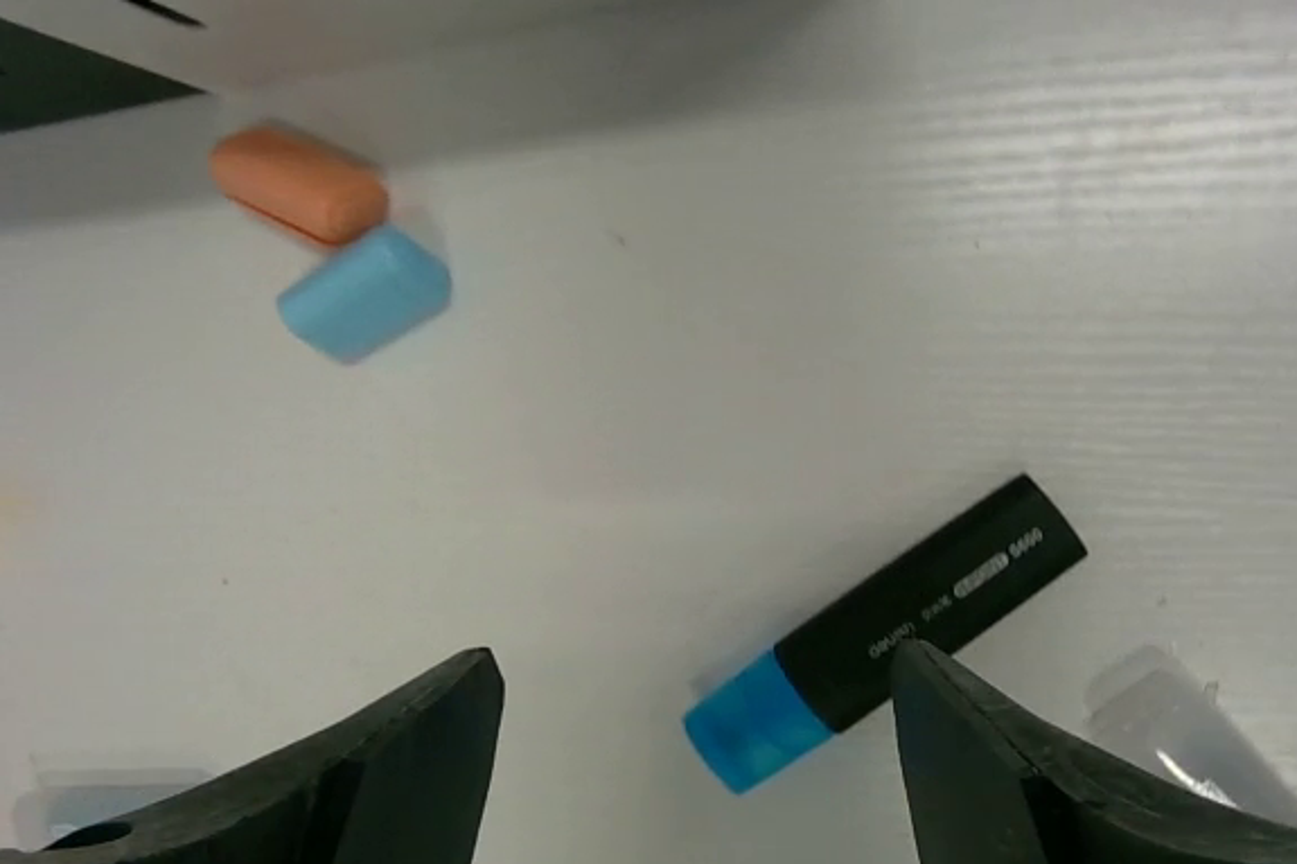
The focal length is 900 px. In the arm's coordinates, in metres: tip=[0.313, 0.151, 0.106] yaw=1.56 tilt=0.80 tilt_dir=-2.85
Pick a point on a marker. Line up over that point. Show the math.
Marker: at (964, 576)
Going straight down, the gripper lands at: (799, 586)
Gap right in the image ≈ 0.041 m
Gap up in the image ≈ 0.005 m
Image right, in the arm's axes = (cos(yaw), sin(yaw)) = (cos(1.56), sin(1.56)) = (0.011, 1.000)
Image up, in the arm's axes = (-sin(yaw), cos(yaw)) = (-1.000, 0.011)
Move = gap right × image right + gap up × image up = 0.041 × (0.011, 1.000) + 0.005 × (-1.000, 0.011) = (-0.005, 0.041) m
New position = tip + move = (0.313, 0.151) + (-0.005, 0.041) = (0.308, 0.192) m
Length of the move = √((-0.005)² + 0.041²) = 0.041 m
Lined up to begin with (within 0.02 m)? 0.041 ≥ 0.02, so no
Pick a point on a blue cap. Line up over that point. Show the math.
Blue cap: at (754, 723)
Going straight down, the gripper lands at: (799, 586)
Gap right in the image ≈ -0.008 m
Gap up in the image ≈ -0.032 m
Image right, in the arm's axes = (cos(yaw), sin(yaw)) = (cos(1.56), sin(1.56)) = (0.011, 1.000)
Image up, in the arm's axes = (-sin(yaw), cos(yaw)) = (-1.000, 0.011)
Move = gap right × image right + gap up × image up = -0.008 × (0.011, 1.000) + (-0.032) × (-1.000, 0.011) = (0.032, -0.008) m
New position = tip + move = (0.313, 0.151) + (0.032, -0.008) = (0.345, 0.143) m
Length of the move = √(0.032² + (-0.008)²) = 0.033 m
Lined up to begin with (within 0.02 m)? 0.033 ≥ 0.02, so no
